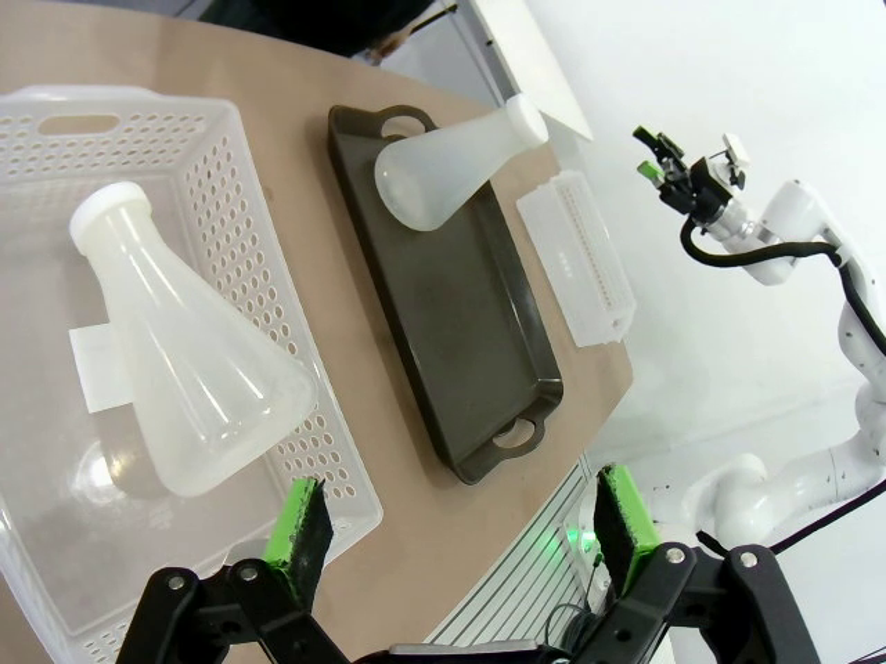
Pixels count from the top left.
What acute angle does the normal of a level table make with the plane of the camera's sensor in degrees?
35
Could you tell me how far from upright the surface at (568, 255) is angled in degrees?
3
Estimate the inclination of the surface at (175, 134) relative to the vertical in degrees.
6
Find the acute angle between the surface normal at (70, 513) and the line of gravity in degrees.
1
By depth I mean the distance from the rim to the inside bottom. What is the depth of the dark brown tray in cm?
2
